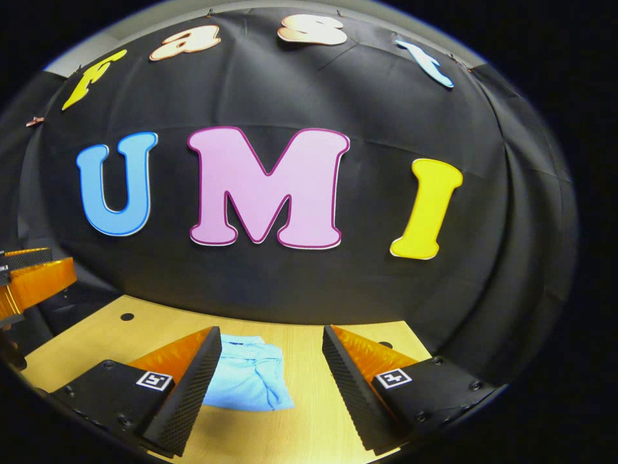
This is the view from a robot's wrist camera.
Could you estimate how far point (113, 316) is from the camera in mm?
425
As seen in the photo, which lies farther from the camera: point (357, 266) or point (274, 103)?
point (357, 266)
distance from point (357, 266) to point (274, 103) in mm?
501
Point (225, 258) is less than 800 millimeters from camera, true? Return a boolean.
true
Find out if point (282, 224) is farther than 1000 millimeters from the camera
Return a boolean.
false
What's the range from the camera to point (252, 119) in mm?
404
